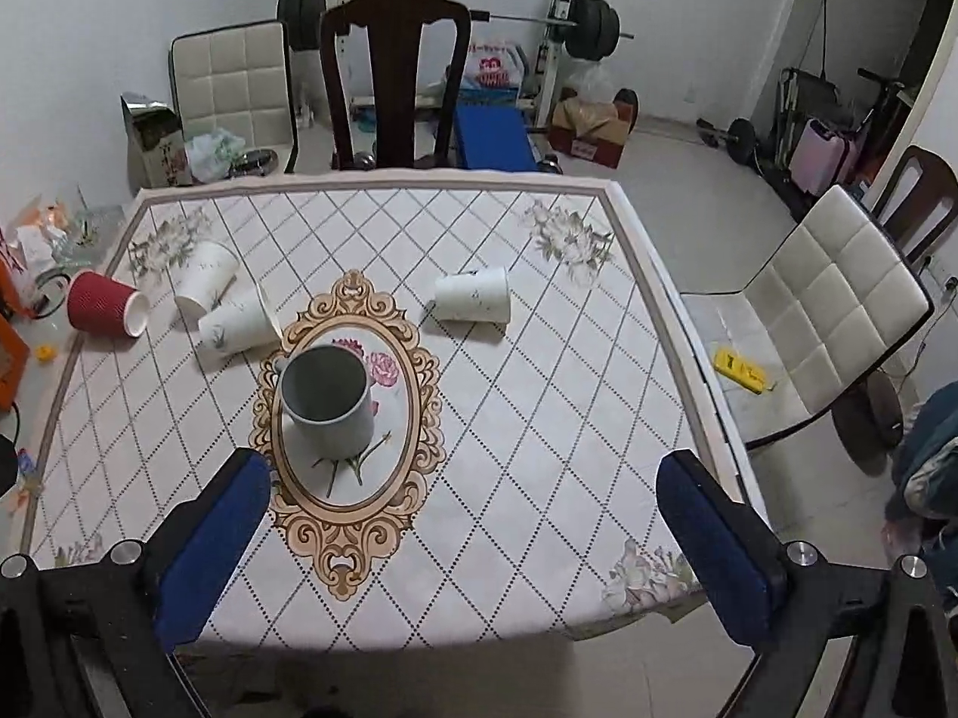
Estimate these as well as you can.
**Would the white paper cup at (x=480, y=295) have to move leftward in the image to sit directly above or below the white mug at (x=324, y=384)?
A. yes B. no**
A

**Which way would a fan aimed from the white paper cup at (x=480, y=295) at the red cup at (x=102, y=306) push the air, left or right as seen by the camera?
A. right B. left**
B

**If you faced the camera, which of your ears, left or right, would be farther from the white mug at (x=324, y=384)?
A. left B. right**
A

